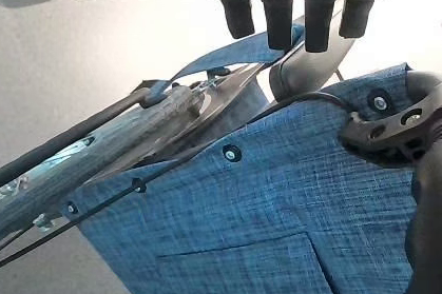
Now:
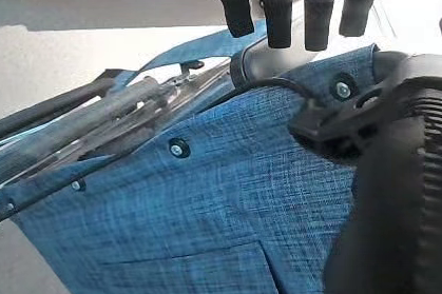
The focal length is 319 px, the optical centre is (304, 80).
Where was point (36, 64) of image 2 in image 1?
[89, 28]
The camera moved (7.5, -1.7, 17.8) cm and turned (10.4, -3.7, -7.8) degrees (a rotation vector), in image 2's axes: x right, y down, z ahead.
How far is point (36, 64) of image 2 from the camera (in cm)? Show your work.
Same point in image 1: (89, 28)
Lens distortion: small
With the camera's turn undone = (89, 28) rotated by (-10.4, 3.7, 7.8) degrees = (126, 61)
Parallax in x = 126 − 36 = 90 px
Pixels from centre = 126 − 304 = -178 px
Depth = (focal length × move right − pixels from centre × move ahead) ÷ parallax = (319 × 7.5 − (-178) × 17.8) ÷ 90 = (2392.5 − (-3168.4)) ÷ 90 = 5560.9 ÷ 90 = 61.8 cm
